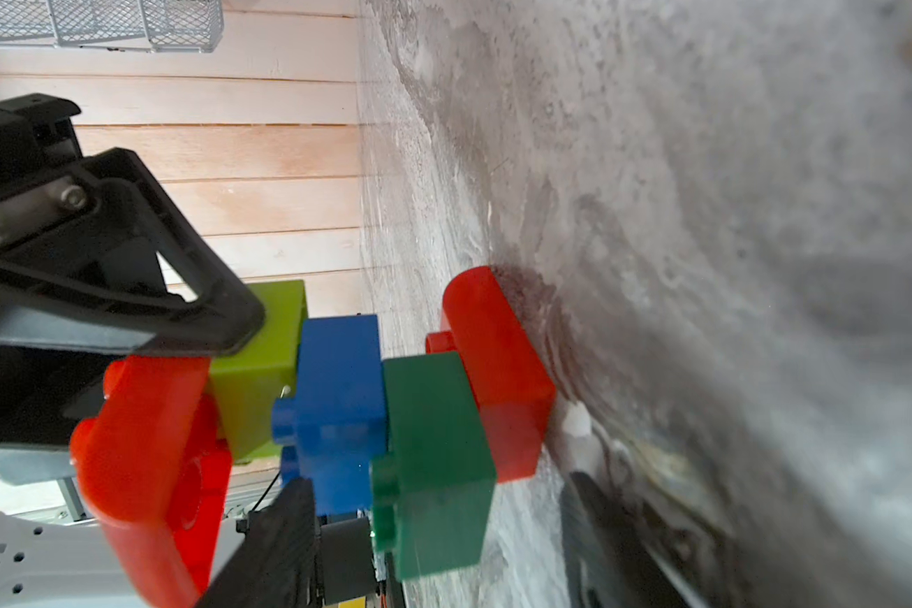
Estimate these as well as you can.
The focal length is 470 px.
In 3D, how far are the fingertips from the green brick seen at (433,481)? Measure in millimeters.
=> 11
